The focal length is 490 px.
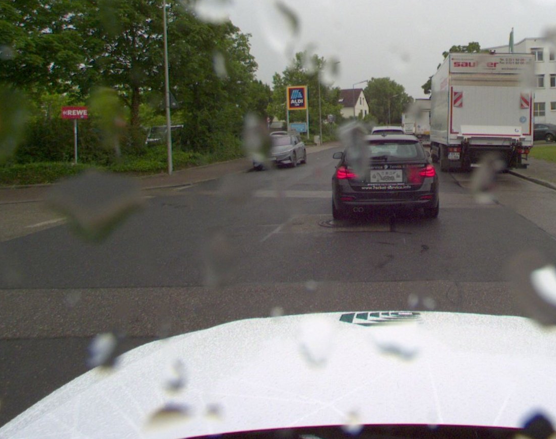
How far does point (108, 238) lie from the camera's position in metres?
8.03

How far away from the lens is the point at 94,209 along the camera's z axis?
468 inches

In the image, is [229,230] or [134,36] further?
[134,36]

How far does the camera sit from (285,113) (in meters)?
61.3

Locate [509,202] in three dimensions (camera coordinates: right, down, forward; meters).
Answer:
(4.79, -0.29, 9.61)

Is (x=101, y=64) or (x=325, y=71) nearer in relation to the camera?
(x=101, y=64)

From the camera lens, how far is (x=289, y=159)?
22.1m

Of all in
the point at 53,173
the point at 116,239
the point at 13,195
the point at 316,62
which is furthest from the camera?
the point at 316,62

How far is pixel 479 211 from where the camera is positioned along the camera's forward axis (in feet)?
27.5

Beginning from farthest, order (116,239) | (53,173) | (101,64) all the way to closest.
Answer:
(101,64), (53,173), (116,239)

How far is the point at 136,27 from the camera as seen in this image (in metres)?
20.2

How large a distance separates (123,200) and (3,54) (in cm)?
751

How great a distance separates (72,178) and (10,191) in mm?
1701

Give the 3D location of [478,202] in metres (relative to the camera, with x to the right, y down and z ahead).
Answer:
(4.04, -0.30, 9.47)

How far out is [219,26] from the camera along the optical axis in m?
21.4

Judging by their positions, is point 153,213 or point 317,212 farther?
point 153,213

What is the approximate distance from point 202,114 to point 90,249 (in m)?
18.8

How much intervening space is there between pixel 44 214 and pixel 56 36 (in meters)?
9.56

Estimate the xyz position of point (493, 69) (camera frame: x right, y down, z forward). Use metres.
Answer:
(6.39, -4.30, 13.26)

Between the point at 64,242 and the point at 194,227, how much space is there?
177 cm

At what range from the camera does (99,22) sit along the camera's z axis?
1883 centimetres

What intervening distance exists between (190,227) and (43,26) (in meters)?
14.0

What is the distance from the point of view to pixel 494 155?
45.8 ft
